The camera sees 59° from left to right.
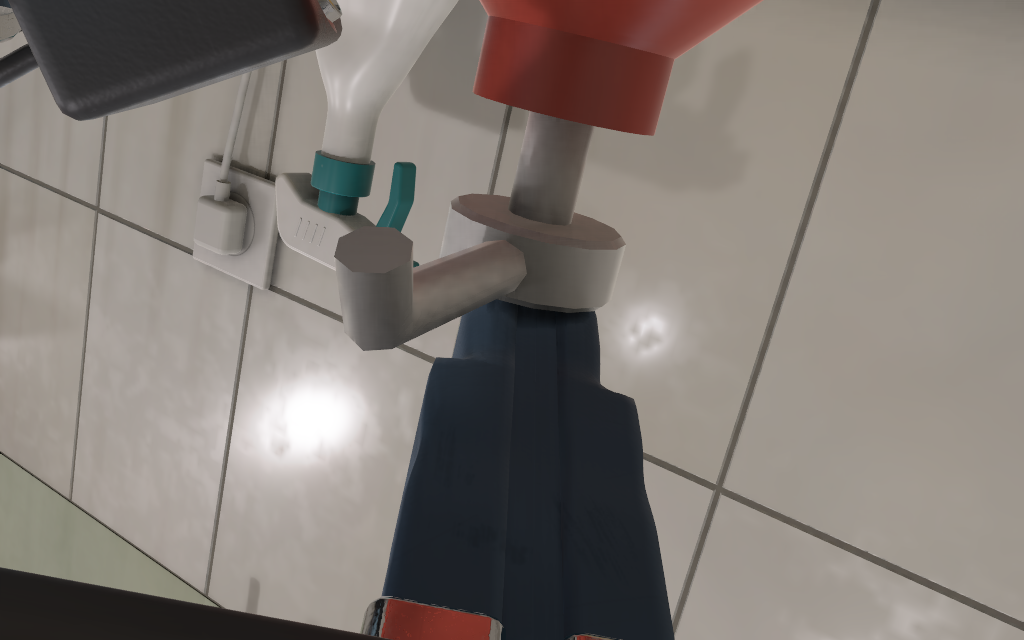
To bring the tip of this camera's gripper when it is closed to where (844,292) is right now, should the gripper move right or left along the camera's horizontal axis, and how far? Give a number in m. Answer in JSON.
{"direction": "right", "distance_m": 0.178}

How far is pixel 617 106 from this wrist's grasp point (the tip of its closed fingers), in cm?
4.7

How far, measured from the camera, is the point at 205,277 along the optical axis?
754mm

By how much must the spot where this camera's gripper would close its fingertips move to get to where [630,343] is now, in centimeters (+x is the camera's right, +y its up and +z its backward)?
(7.2, -0.9, -40.8)

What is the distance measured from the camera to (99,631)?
0.060 metres

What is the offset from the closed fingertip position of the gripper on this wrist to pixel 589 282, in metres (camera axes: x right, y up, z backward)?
(0.010, 0.011, 0.020)

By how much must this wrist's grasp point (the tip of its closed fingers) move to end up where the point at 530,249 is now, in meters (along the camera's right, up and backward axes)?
(0.002, 0.016, 0.025)

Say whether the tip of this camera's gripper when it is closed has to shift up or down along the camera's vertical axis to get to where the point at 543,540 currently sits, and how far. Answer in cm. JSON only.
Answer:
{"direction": "down", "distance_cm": 1.7}

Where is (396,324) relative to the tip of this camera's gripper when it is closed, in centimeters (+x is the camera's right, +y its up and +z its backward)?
(-1.3, 0.5, 6.0)

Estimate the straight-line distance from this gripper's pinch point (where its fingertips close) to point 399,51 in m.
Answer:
0.347

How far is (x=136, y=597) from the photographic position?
0.064 metres

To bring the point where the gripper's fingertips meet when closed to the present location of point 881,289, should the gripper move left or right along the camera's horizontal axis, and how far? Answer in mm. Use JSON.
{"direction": "right", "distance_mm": 194}

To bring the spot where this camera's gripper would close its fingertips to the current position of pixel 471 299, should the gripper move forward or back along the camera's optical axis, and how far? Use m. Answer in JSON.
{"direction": "back", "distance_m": 0.043}

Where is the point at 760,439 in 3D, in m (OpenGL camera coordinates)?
(0.144, -0.069, -0.527)

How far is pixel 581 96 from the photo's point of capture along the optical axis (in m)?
0.122

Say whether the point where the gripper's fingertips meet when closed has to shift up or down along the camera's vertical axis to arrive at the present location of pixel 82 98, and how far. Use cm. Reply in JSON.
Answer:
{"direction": "up", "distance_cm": 3.4}

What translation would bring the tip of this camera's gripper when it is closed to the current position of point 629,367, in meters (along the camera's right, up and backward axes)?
(0.072, -0.024, -0.410)

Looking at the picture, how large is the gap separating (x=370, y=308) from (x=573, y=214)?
65mm
